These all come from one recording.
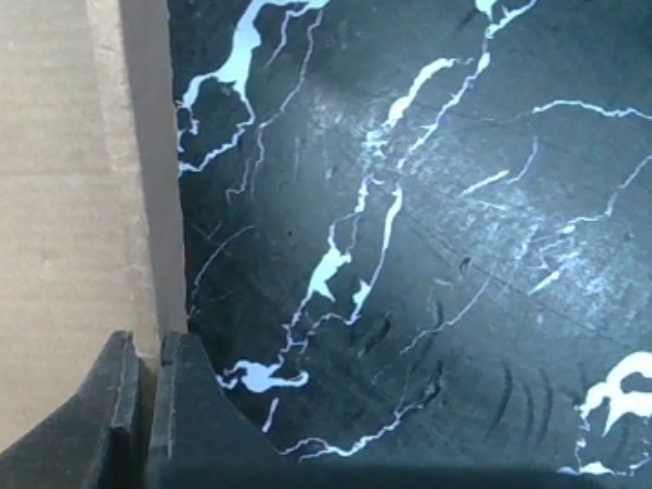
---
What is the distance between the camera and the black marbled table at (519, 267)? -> About 24.3cm.
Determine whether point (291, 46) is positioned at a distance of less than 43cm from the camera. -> Yes.
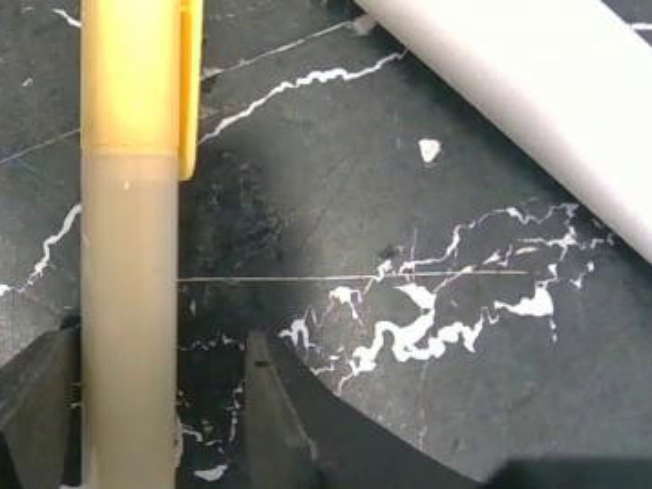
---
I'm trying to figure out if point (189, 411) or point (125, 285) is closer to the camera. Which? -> Point (125, 285).
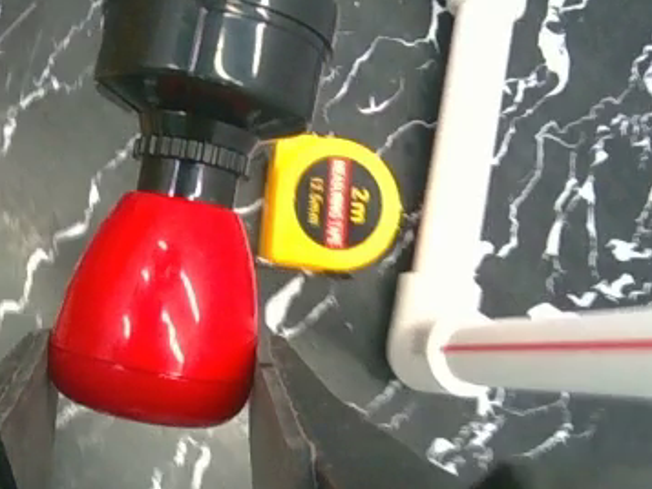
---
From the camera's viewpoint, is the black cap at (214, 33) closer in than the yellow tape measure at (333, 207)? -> Yes.
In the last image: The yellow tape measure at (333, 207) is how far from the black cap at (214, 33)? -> About 20.6cm.
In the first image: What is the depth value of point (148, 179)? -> About 12.2cm.
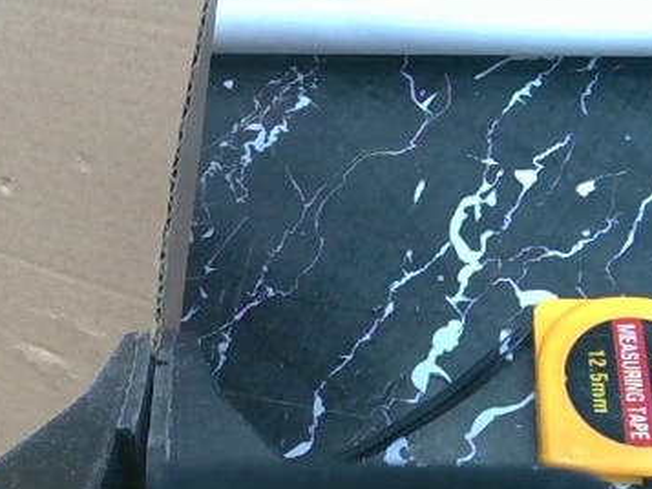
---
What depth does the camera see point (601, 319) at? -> About 26.6cm.
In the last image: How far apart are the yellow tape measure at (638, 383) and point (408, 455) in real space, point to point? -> About 7.5cm.
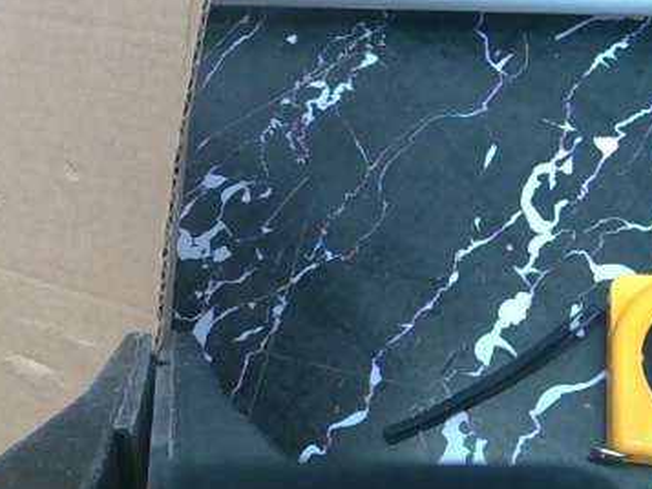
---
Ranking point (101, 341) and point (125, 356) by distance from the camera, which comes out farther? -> Point (101, 341).
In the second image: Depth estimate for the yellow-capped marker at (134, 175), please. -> About 12.8cm.
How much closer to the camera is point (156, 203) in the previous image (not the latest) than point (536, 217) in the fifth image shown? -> 11.6cm.
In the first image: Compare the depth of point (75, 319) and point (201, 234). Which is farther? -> Point (201, 234).
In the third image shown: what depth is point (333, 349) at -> About 35.2cm.
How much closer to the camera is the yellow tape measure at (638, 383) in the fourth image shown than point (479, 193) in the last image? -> 4.8cm.
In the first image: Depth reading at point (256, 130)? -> About 24.9cm.
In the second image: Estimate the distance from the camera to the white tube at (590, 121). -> About 13.8cm.
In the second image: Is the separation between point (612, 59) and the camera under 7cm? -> No.
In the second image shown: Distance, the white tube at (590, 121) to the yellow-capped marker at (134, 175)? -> About 7.5cm.
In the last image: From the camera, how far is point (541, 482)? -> About 3.5cm.
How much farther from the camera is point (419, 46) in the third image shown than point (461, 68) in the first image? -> 14.2cm.
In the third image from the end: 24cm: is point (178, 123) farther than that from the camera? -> No.
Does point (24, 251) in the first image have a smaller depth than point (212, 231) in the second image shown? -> No.
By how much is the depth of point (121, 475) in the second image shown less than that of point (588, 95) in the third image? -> 28.3cm.
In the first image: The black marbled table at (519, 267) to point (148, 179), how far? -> About 14.7cm.
